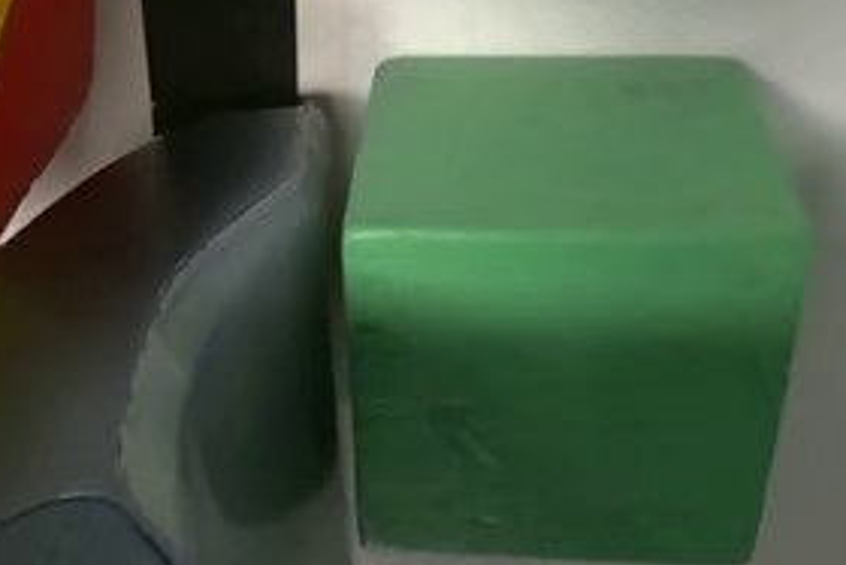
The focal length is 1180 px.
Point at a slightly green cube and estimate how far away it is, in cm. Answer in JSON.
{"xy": [578, 249], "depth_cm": 10.1}
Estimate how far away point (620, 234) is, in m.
0.101
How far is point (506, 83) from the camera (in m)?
0.128
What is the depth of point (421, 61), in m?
0.135
